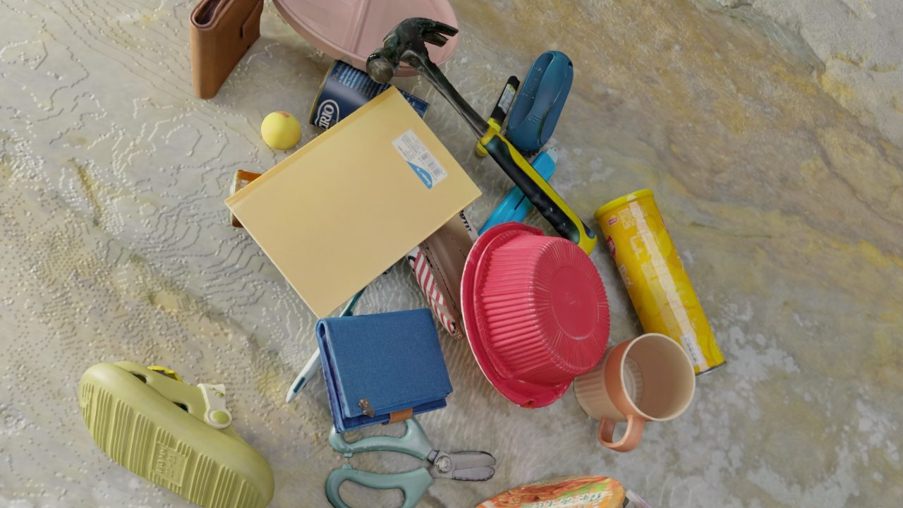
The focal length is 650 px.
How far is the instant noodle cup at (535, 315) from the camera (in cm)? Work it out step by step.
Opposite edges: (531, 226), (531, 408)
Actual span across the line of sight ≈ 18.2 cm
Apparent span = 408 − 226 = 182 px
Distance = focal length × actual span / apparent span = 650 × 18.2 / 182 = 65.0 cm
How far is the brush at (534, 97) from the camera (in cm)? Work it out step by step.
Opposite edges: (562, 52), (519, 151)
Actual span across the line of sight ≈ 12.7 cm
Apparent span = √((562 − 519)² + (151 − 52)²) = 108 px
Distance = focal length × actual span / apparent span = 650 × 12.7 / 108 = 76.4 cm
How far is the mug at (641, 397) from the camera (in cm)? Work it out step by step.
Opposite edges: (591, 417), (684, 349)
Actual span across the line of sight ≈ 11.8 cm
Apparent span = √((684 − 591)² + (417 − 349)²) = 115 px
Distance = focal length × actual span / apparent span = 650 × 11.8 / 115 = 66.7 cm
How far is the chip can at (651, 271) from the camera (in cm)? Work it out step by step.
Opposite edges: (621, 196), (700, 374)
Actual span across the line of sight ≈ 22.1 cm
Apparent span = √((700 − 621)² + (374 − 196)²) = 195 px
Distance = focal length × actual span / apparent span = 650 × 22.1 / 195 = 73.7 cm
